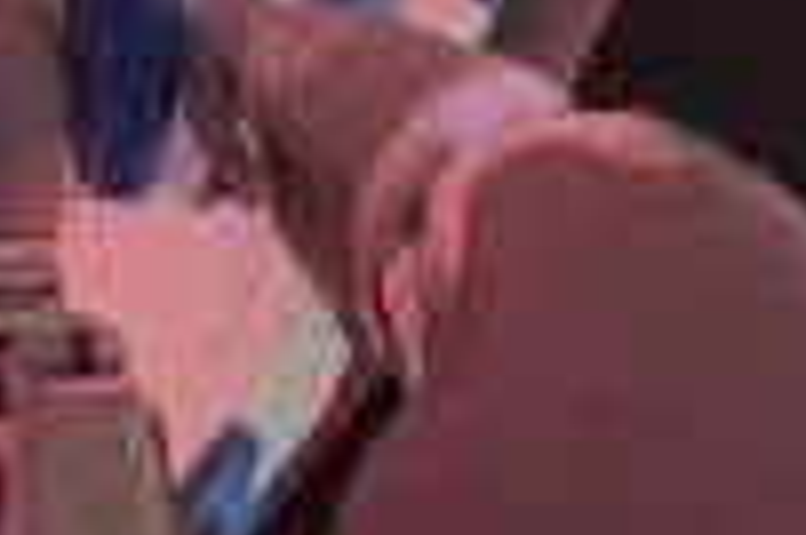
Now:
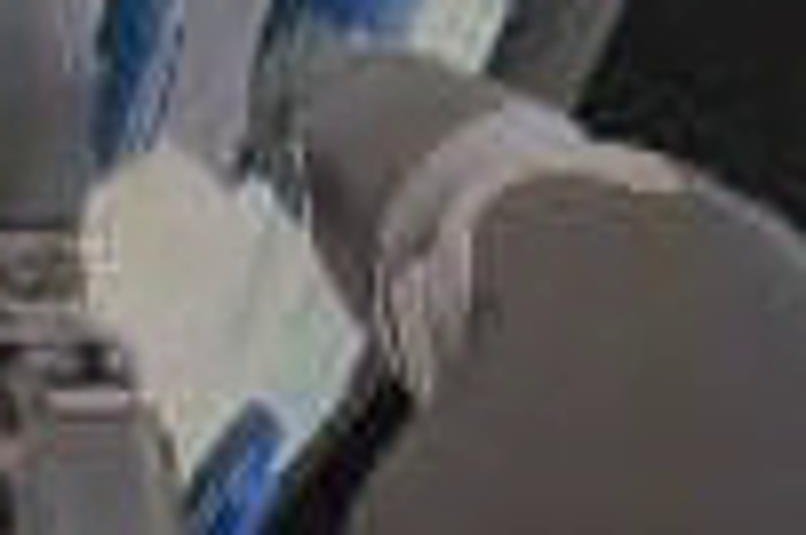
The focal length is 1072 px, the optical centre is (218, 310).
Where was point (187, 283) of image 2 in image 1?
[165, 307]
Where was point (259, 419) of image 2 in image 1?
[242, 436]
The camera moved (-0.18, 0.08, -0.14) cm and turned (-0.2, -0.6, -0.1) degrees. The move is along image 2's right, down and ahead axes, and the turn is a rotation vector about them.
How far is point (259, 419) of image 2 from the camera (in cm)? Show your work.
Match in image 1: (242, 436)
Lens distortion: too large to triangulate
Depth: about 35.7 cm
